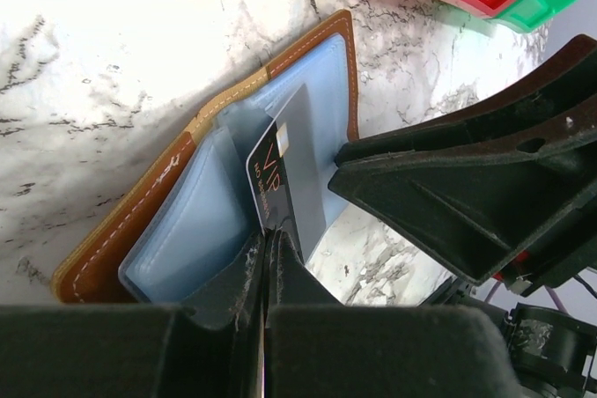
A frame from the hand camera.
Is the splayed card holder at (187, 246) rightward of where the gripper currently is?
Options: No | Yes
No
